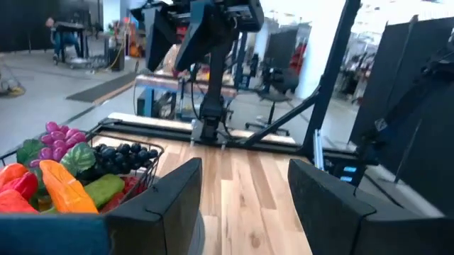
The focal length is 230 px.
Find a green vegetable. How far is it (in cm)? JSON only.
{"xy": [101, 190], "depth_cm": 34.1}
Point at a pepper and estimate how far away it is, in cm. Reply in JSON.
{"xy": [24, 184], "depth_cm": 28.2}
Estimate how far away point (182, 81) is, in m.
1.733
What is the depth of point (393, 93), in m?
2.783
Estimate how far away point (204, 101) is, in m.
0.737
